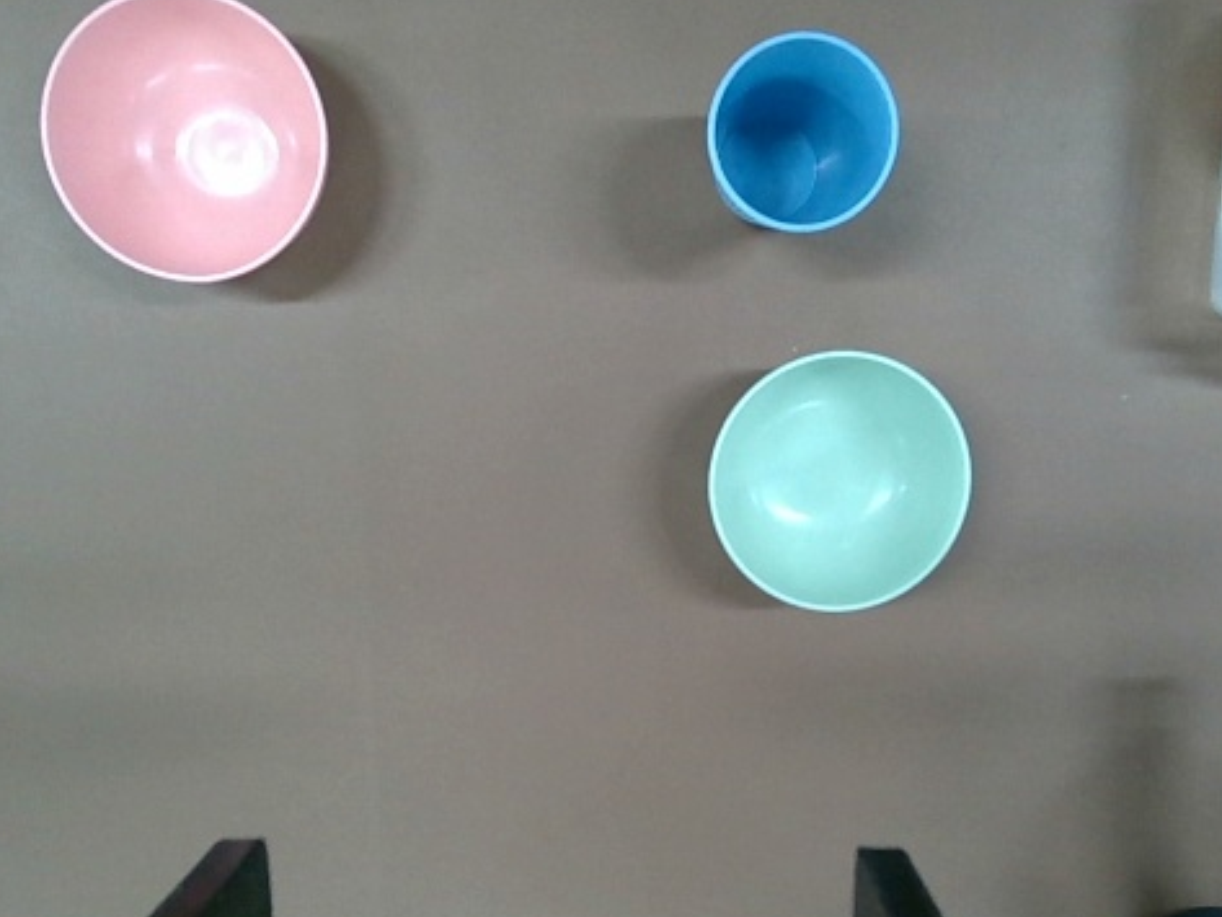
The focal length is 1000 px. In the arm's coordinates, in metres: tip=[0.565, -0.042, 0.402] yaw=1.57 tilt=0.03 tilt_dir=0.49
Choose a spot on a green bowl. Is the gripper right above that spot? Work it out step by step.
Green bowl: pixel (840, 463)
Spot straight below the gripper: (600, 508)
Offset right in the picture ≈ 0.135 m
Offset up in the picture ≈ 0.024 m
Picture right, in the arm's axes = (cos(yaw), sin(yaw)) = (cos(1.57), sin(1.57)) = (0.001, 1.000)
Picture up, in the arm's axes = (-sin(yaw), cos(yaw)) = (-1.000, 0.001)
Move = offset right × picture right + offset up × picture up = 0.135 × (0.001, 1.000) + 0.024 × (-1.000, 0.001) = (-0.024, 0.135) m
Goal = tip + move = (0.565, -0.042) + (-0.024, 0.135) = (0.541, 0.093) m
Length of the move = √((-0.024)² + 0.135²) = 0.137 m
Lined up (within 0.02 m)? 0.137 ≥ 0.02, so no
